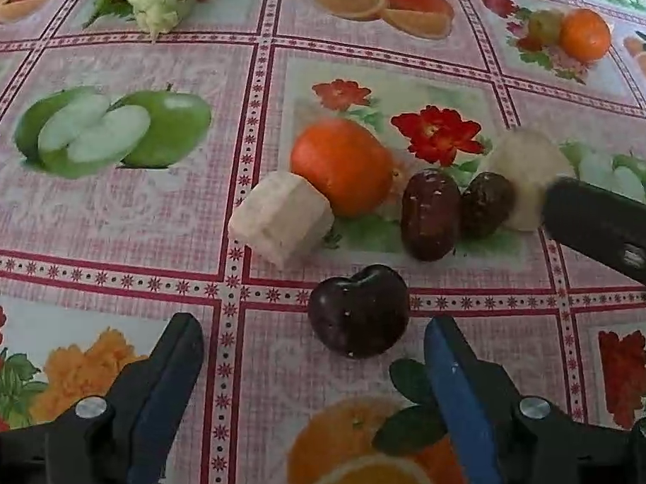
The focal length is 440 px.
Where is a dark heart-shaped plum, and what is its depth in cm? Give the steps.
Location: (358, 310)
Opposite edges: (312, 329), (409, 299)
Apparent span = √((409 - 312)² + (329 - 299)²) = 102 px
Actual span ≈ 2.9 cm
Depth = focal length · actual span / apparent span = 440 · 2.9 / 102 = 12.5 cm
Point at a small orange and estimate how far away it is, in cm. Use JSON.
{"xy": [586, 34], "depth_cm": 21.9}
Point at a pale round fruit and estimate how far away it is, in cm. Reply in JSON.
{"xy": [528, 176], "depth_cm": 13.7}
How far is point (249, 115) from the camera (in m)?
0.170
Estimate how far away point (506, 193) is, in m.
0.138
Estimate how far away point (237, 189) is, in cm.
15.2
